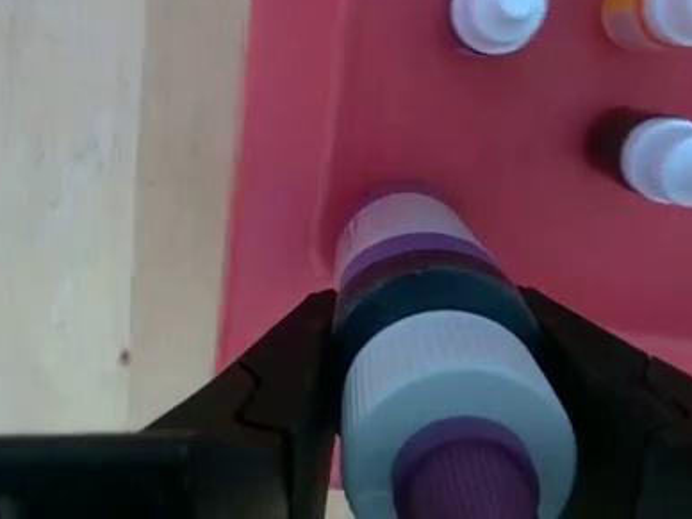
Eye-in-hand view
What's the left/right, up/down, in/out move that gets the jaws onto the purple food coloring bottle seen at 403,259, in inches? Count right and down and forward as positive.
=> -0.2, -0.7, -0.7
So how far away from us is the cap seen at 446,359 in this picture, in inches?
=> 2.5
